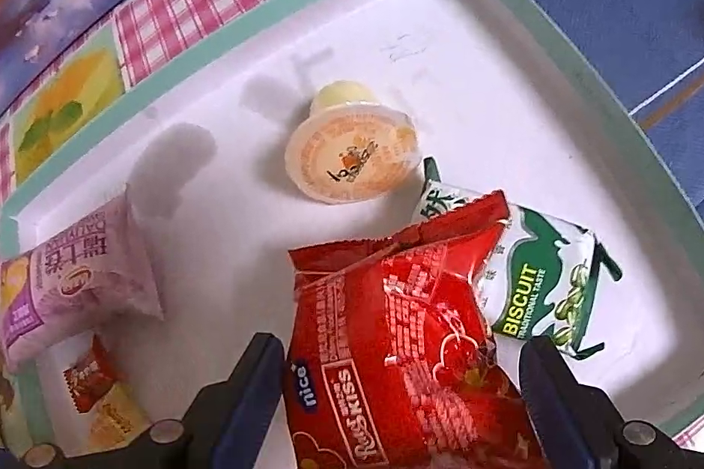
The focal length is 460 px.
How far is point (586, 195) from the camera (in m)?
0.167
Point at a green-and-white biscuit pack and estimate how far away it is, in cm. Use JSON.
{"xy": [546, 284], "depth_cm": 13.5}
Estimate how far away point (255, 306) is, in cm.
17.7
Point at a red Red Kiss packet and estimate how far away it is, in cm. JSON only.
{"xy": [411, 366], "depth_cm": 9.7}
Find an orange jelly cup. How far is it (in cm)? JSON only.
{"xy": [351, 156], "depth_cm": 16.1}
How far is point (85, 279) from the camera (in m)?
0.157
